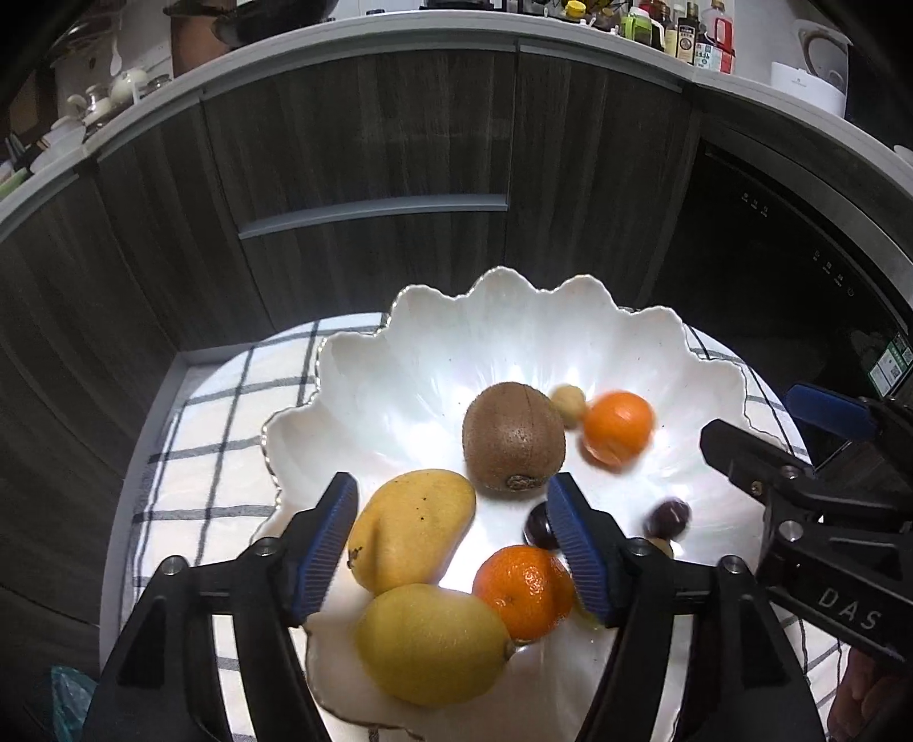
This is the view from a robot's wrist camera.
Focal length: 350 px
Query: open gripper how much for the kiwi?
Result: 5.4 cm
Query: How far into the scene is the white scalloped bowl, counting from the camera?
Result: 21.9 cm
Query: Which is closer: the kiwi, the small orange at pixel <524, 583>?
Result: the small orange
